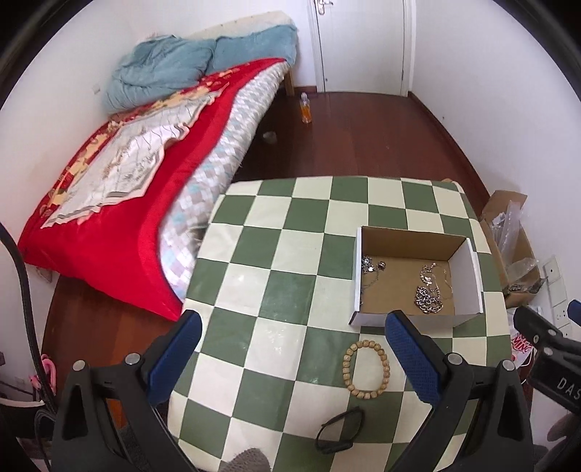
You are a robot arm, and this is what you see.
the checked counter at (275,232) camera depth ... 40 centimeters.
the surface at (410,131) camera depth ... 131 centimeters.
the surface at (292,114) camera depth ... 158 centimeters.
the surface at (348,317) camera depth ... 30 centimeters.
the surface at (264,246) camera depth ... 39 centimeters.
